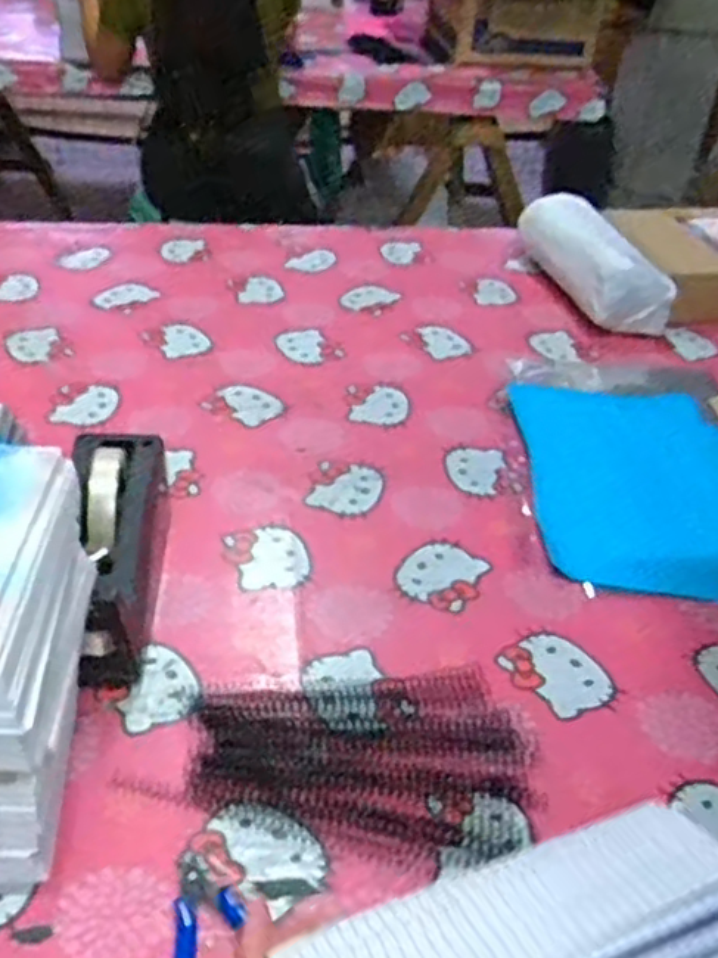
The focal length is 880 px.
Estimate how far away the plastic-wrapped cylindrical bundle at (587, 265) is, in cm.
118.8
